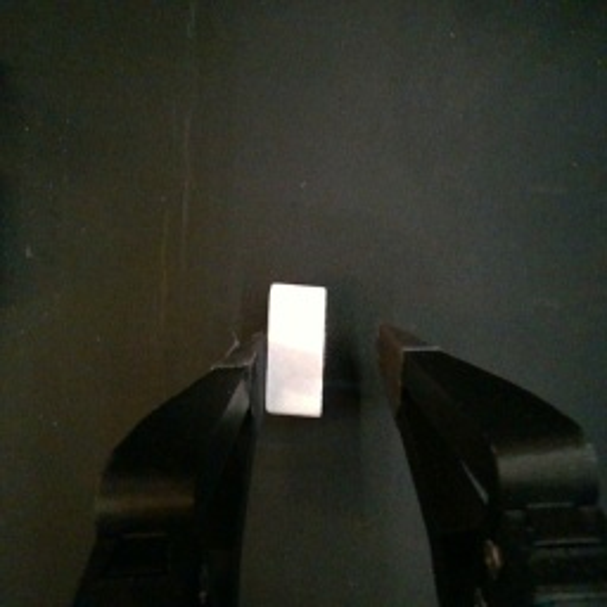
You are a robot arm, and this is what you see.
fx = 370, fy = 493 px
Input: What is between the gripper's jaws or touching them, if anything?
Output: A white rectangular block
Input: How far off is the spot @ (143, 167) from whoever took this picture in inches?
Output: ~7.1 inches
Input: For this image, determine the depth of the spot at pixel (84, 46). Report lengths in inches.
Output: ~7.1 inches
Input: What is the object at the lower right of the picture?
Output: It is one of the gripper's black fingers.
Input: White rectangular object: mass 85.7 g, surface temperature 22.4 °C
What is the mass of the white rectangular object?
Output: 85.7 g
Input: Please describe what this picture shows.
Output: A black two-fingered gripper is open around a small white rectangular object on a plain dark surface.
Input: Would you say the spot at pixel (446, 205) sits under 10 inches away from the camera? True or false?
Output: true
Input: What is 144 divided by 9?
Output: 144 divided by 9 is 16.
